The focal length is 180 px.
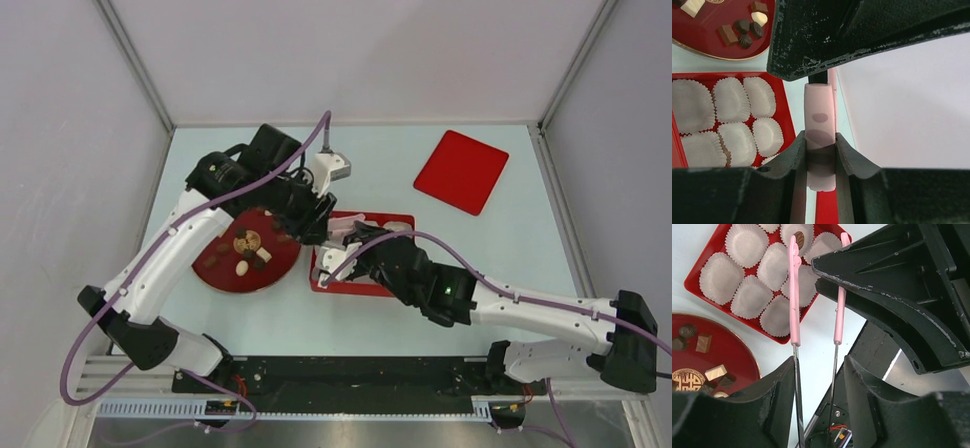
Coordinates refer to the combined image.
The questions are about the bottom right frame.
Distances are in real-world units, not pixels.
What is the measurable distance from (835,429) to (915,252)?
47.1cm

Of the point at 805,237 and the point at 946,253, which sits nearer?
the point at 946,253

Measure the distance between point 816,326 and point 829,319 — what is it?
0.035m

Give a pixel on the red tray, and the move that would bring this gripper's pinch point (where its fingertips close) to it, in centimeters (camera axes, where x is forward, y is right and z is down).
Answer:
(691,279), offset (16.0, -22.3, -11.6)

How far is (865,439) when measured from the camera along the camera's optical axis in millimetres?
78

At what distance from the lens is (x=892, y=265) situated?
0.126m

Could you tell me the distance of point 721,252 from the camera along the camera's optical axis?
335 mm

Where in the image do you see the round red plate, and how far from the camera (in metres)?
(732, 350), 0.384 metres

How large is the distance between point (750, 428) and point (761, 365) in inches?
14.59

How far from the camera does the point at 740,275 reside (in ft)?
1.154

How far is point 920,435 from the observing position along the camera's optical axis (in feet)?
0.126

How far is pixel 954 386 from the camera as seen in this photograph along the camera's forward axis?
0.548 metres

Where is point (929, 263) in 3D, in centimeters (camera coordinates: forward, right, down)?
(10.9, 6.5, -4.4)

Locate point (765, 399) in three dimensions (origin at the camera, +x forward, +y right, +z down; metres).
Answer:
(0.067, -0.021, 0.023)

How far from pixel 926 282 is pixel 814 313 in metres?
0.314

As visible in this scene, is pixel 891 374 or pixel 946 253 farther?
pixel 891 374

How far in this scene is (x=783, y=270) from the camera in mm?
373

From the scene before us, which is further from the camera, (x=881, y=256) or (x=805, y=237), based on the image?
(x=805, y=237)

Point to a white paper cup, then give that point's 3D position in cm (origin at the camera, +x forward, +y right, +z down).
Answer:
[809, 235], at (36.8, -2.6, -20.6)

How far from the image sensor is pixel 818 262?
0.141 meters
